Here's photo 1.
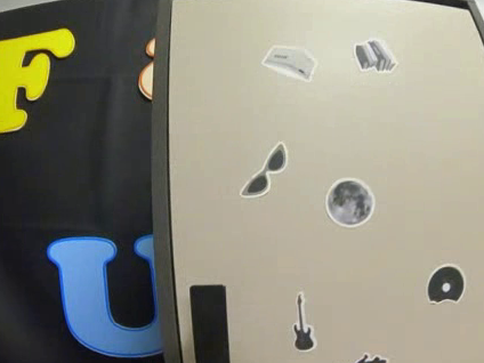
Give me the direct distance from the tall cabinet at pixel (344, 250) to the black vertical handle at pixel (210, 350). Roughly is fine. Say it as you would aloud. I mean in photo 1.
Sixteen centimetres.

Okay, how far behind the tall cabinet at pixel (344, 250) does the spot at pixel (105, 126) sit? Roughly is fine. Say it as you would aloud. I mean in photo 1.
Forty-seven centimetres.

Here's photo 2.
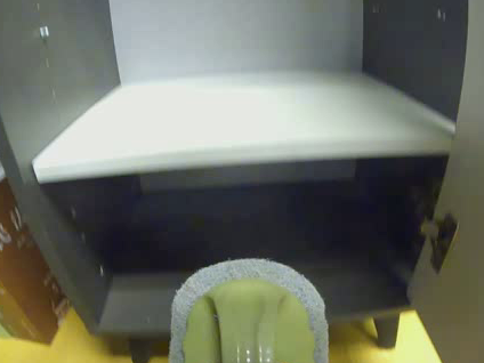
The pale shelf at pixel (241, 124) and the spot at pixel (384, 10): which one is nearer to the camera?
The pale shelf at pixel (241, 124).

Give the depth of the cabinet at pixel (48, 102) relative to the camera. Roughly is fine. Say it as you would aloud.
Thirty centimetres.

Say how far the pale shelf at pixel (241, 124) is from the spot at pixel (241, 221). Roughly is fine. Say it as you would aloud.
Twenty-two centimetres.

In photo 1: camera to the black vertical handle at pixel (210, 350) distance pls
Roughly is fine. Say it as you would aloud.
Thirty-two centimetres.

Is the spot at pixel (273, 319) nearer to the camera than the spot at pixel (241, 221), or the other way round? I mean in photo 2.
The spot at pixel (273, 319).

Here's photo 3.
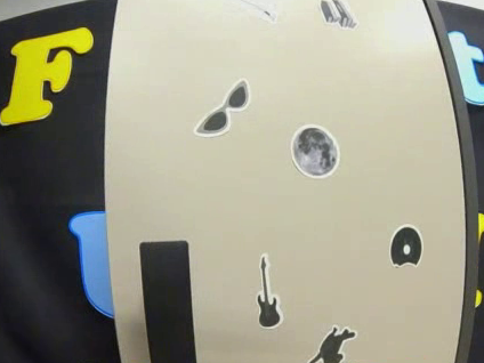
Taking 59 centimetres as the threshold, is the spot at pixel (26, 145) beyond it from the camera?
Yes.

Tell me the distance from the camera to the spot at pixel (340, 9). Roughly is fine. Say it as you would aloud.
Thirty-four centimetres.

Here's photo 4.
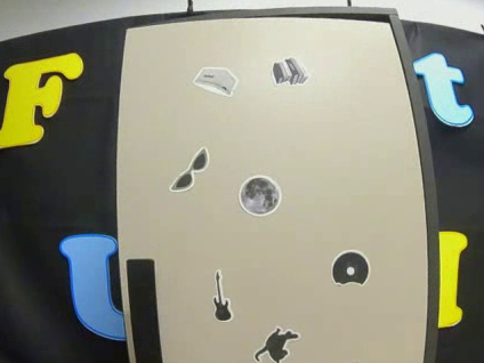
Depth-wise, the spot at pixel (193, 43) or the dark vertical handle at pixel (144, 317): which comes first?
The dark vertical handle at pixel (144, 317).

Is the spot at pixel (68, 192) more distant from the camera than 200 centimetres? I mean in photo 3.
No.

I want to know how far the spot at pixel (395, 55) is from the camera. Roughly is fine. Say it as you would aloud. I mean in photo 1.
Thirty-five centimetres.

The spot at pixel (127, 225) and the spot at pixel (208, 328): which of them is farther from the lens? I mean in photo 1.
The spot at pixel (127, 225).

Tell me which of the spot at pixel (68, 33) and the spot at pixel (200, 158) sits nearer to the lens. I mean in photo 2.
The spot at pixel (200, 158).

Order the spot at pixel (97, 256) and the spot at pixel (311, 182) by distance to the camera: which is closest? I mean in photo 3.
The spot at pixel (311, 182).

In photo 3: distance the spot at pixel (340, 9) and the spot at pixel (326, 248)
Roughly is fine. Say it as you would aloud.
Twenty-eight centimetres.

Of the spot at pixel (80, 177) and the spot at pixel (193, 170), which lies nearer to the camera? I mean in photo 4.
The spot at pixel (193, 170).

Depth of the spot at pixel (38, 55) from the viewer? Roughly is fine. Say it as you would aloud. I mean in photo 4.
Ninety-eight centimetres.

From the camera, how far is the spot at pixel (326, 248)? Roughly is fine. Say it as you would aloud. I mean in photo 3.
Thirty centimetres.

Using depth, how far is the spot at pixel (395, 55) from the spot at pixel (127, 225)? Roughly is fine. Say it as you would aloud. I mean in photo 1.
Sixty-two centimetres.

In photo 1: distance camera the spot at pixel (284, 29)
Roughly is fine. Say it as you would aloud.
Thirty-six centimetres.

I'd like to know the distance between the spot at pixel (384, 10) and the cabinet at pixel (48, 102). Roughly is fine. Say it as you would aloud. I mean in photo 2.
Thirty-eight centimetres.

